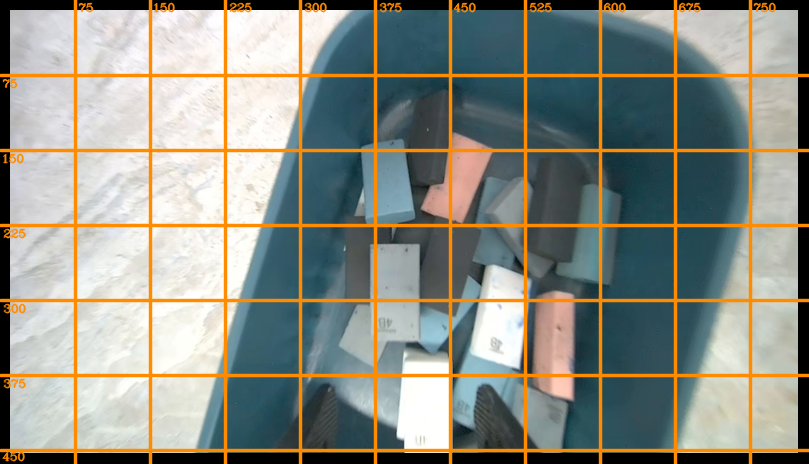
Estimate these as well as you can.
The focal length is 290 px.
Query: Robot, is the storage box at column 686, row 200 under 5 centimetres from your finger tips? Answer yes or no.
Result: no
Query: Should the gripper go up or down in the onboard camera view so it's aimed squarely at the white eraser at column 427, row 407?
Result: down
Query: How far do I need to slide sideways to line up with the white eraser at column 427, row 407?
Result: 0.9 centimetres to the right
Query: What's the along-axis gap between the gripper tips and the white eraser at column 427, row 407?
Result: 3.4 centimetres
